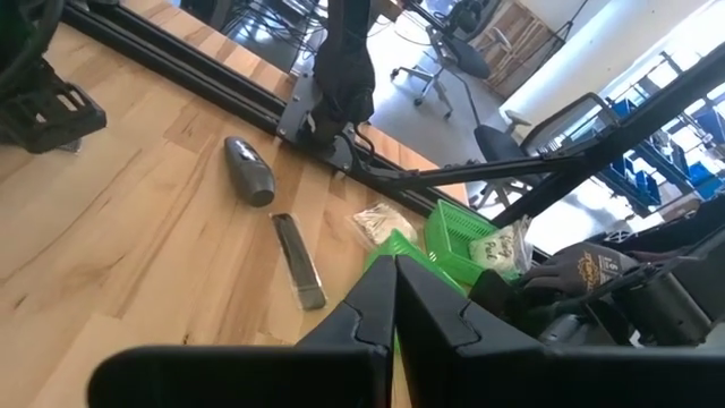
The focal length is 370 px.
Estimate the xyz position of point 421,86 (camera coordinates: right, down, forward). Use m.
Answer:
(0.558, -1.182, 3.584)

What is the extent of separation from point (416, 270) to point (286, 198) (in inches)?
16.18

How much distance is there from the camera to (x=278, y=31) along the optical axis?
94.98 inches

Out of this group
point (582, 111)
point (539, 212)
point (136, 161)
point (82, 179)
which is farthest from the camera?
point (582, 111)

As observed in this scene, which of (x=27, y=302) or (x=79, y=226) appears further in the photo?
(x=79, y=226)

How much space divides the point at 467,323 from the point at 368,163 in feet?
1.811

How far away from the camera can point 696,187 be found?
15.587 feet

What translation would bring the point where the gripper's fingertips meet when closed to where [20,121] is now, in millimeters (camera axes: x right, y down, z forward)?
(-247, -78, 141)

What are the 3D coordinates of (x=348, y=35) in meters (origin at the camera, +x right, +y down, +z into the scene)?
(-0.019, -0.201, 0.428)

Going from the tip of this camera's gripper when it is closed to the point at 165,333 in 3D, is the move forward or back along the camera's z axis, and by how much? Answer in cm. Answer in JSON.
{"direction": "forward", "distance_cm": 19.9}

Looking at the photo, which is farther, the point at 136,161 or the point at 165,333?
the point at 136,161

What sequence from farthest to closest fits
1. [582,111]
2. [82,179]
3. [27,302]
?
[582,111], [82,179], [27,302]

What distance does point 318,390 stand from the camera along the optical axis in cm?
3.5

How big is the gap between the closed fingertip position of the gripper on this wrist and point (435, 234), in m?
0.474

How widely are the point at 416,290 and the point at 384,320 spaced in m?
0.016

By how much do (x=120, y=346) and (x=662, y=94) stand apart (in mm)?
673

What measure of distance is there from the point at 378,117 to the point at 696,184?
15.448ft

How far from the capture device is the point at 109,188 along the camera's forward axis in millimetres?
357

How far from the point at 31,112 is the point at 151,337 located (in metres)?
0.188

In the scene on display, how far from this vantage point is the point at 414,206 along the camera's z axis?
2.077 feet

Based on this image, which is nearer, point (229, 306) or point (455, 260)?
point (229, 306)

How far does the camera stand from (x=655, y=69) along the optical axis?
416.5 centimetres

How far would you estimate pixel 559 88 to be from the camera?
419.6cm

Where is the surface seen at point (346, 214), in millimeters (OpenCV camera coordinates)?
(-27, 10, 534)

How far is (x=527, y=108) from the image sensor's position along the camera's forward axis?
4403 mm

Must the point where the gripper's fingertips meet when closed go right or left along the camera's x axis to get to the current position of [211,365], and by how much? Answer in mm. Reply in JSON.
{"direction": "left", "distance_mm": 24}

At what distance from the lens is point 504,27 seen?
4.546 m
